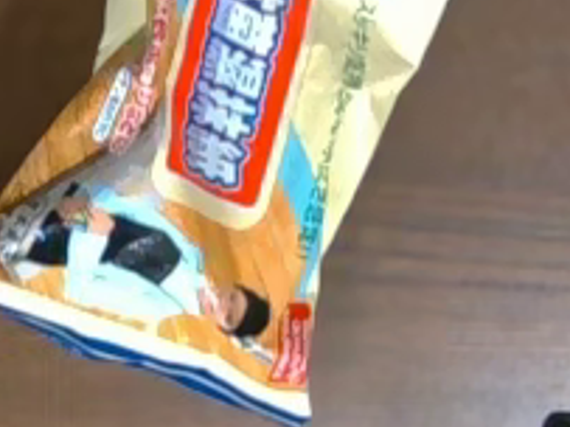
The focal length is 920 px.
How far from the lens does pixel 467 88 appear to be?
1.183ft

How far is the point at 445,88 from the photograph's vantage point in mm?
358

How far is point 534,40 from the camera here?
36.5 cm

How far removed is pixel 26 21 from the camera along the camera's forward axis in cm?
30.9

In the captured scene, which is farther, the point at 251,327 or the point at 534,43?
the point at 534,43

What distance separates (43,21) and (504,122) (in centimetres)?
17.8

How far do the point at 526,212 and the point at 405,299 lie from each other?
0.188 feet

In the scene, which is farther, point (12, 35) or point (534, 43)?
point (534, 43)

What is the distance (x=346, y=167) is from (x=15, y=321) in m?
0.131

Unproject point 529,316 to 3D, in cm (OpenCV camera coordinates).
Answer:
(9.2, 3.9, 38.3)

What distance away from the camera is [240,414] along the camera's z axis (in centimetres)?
35.7

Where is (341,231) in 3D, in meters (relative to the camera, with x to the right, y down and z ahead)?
(0.019, 0.006, 0.356)

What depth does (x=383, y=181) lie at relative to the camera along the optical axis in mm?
357

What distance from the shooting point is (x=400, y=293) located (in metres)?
0.367

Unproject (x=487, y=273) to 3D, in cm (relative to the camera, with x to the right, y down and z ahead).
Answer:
(7.5, 2.2, 37.5)

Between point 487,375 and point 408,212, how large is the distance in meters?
0.073

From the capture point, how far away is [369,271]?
36.2 centimetres

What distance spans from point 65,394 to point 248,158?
0.114m

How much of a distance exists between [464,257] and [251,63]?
0.122m

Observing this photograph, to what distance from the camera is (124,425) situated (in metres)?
0.344

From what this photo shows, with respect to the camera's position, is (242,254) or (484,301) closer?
(242,254)
